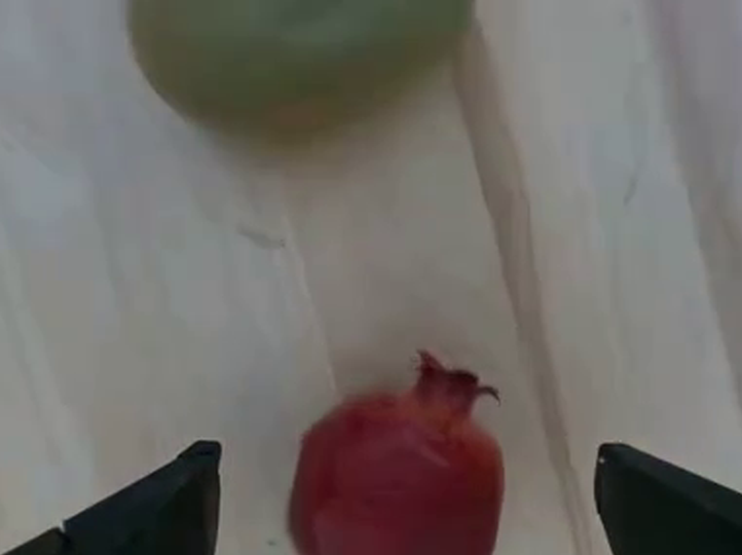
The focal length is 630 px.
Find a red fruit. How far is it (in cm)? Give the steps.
Location: (398, 501)
Opposite edges: (295, 481), (503, 481)
Span in pixels = 503 - 295 = 208 px
True span ~ 4.1 cm
Distance = focal length * true span / span in pixels = 630 * 4.1 / 208 = 12.4 cm
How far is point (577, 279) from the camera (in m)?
0.15
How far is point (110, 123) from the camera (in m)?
0.16
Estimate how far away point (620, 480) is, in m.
0.10
